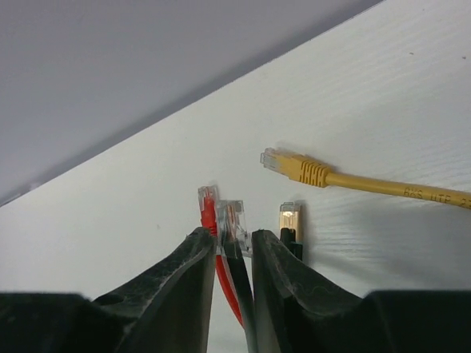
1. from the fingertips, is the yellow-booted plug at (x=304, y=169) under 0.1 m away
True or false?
true
